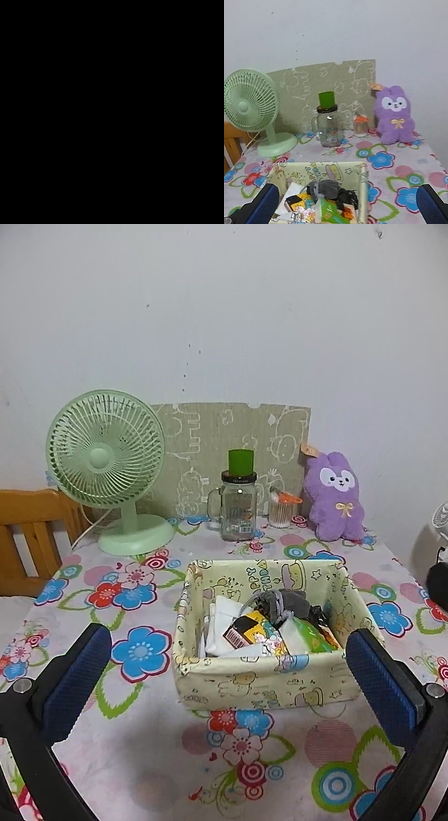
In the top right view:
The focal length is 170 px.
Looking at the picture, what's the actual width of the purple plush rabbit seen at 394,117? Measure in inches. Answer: About 5.2 inches across.
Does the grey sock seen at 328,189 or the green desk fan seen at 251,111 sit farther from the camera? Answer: Probably the green desk fan.
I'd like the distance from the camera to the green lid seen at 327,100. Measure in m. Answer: I'd estimate 0.538 metres.
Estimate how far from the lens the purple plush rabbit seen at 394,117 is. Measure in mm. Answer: Somewhere near 561 millimetres.
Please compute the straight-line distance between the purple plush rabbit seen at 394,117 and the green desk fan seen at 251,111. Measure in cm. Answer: I get 46.2 centimetres.
